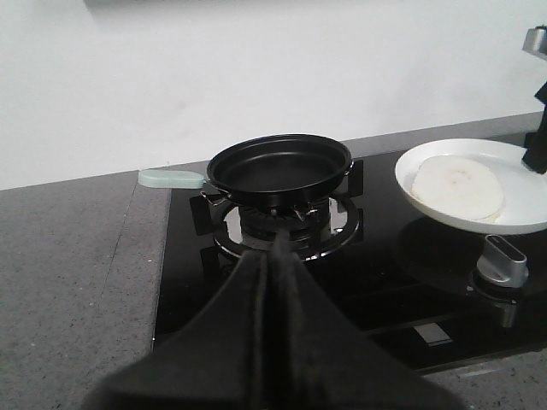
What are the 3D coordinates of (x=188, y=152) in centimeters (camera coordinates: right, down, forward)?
(-15.2, -6.0, 74.4)

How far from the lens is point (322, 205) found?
0.477 meters

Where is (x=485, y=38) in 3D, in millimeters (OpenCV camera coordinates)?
(374, -261, 750)

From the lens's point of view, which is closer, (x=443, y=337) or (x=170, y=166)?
(x=443, y=337)

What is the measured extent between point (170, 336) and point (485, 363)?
253mm

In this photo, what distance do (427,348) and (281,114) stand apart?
1.632ft

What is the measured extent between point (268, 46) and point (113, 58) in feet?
0.805

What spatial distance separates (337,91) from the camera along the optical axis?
0.744m

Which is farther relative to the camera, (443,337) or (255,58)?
(255,58)

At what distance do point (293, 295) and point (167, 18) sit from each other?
642mm

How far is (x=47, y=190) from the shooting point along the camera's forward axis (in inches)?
27.28

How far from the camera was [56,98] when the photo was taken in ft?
2.182

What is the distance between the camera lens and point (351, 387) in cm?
5.7

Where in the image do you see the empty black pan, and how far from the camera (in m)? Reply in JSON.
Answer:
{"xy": [280, 166], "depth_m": 0.537}

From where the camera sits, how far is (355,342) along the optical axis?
0.237 feet

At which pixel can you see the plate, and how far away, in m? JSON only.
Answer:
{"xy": [530, 192], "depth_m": 0.458}

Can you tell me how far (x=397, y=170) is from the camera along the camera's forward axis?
0.492 m

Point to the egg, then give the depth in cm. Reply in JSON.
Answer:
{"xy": [456, 185], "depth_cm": 45.9}

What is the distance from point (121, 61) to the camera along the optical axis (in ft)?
2.160
